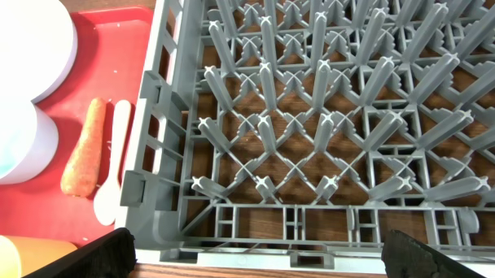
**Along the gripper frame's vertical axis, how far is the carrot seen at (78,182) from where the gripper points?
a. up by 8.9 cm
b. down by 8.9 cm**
b

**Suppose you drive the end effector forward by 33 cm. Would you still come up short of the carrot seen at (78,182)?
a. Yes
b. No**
b

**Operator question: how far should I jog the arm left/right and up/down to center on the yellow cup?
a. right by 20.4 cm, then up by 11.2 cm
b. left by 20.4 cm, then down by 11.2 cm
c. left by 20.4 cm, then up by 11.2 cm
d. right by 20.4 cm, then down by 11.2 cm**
b

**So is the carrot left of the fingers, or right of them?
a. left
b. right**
a

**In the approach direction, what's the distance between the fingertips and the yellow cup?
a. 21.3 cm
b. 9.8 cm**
b

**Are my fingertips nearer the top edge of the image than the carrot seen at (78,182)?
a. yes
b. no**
b

